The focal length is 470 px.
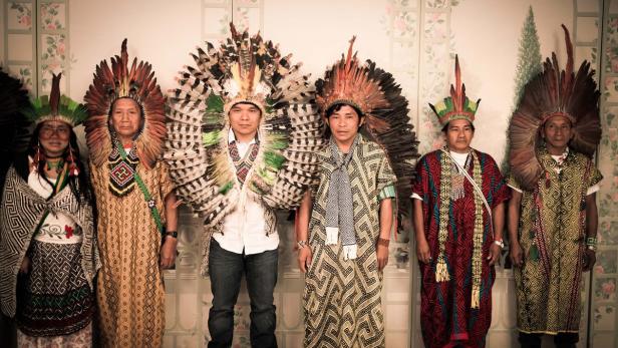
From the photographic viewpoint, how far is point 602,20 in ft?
11.5

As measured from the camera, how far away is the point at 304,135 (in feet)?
9.46

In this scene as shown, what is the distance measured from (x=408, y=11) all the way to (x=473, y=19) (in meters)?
0.48

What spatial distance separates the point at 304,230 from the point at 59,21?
2.25 m

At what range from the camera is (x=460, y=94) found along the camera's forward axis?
3.11 metres

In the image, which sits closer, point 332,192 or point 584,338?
point 332,192

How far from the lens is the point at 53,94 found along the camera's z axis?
287 centimetres

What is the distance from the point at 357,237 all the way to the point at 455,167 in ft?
2.77

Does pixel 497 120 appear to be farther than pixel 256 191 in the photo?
Yes

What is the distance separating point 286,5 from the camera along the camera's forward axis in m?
3.36

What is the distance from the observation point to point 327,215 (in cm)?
283

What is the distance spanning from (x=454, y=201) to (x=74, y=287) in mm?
2406

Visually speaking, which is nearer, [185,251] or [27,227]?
[27,227]

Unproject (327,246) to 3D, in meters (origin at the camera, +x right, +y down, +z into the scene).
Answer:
(0.11, 0.44, 2.85)

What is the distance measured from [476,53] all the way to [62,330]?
10.8 ft

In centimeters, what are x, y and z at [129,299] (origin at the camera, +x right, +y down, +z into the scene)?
(-110, 77, 291)

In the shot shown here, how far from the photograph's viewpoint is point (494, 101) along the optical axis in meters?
3.47

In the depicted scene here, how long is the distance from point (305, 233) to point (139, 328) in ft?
3.89

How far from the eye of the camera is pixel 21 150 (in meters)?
3.13

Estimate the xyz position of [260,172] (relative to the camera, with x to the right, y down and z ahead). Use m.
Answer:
(-0.29, -0.01, 2.82)

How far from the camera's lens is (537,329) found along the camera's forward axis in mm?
3217
